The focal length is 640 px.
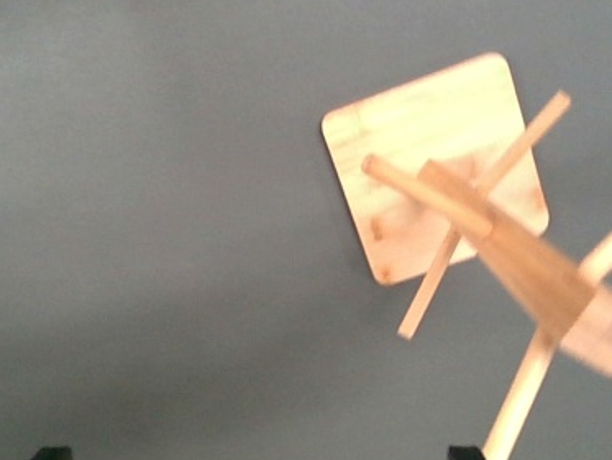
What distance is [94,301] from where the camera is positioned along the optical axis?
0.587 m

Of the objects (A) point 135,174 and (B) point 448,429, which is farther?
(B) point 448,429

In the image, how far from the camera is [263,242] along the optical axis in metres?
0.574

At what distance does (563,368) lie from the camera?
60.7 centimetres

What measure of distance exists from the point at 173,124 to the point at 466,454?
454 mm

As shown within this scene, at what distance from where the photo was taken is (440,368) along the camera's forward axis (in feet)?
1.989

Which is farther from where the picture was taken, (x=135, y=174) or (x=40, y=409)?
(x=40, y=409)

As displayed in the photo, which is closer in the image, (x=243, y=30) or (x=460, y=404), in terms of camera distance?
(x=243, y=30)

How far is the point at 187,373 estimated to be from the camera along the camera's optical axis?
60.5 centimetres

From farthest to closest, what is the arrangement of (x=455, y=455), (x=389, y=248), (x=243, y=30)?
(x=389, y=248) → (x=243, y=30) → (x=455, y=455)

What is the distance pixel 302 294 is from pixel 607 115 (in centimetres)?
30.8

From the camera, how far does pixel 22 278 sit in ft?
1.905

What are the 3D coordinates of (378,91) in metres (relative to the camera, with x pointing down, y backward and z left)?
(-0.117, -0.542, -0.061)

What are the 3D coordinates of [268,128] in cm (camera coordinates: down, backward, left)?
(-8.7, -54.9, 3.3)

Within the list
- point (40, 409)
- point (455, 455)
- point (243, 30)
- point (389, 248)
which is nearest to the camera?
point (455, 455)

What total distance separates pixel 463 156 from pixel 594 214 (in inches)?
5.32

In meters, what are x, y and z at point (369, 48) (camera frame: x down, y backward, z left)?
(-0.151, -0.534, -0.053)

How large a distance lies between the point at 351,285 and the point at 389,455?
184 mm

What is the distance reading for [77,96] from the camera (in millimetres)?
541

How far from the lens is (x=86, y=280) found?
581 mm

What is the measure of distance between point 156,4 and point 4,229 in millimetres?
244

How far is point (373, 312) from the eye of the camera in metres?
0.592

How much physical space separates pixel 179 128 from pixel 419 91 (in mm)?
206
